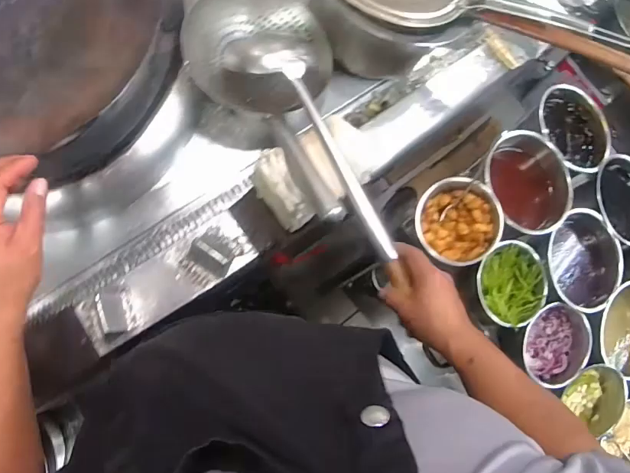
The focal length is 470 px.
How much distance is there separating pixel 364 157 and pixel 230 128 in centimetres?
22.5

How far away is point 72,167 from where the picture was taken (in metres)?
0.559

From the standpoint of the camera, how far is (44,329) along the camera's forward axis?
57.1 centimetres

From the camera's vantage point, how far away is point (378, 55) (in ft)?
2.681

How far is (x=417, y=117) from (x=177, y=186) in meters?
0.390

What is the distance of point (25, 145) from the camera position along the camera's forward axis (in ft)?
1.604

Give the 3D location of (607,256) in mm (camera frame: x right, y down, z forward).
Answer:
(472, 53, 661)

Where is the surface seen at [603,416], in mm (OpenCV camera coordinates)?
(462, 309, 619)

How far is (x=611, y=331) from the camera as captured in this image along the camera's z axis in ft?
2.255

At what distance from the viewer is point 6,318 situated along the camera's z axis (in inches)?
12.68

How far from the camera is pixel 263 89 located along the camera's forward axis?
2.362 feet

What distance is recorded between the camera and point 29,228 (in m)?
0.330

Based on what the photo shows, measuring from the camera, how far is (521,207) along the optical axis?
732 millimetres

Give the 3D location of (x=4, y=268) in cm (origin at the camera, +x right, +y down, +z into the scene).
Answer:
(-23.9, 3.5, 31.1)
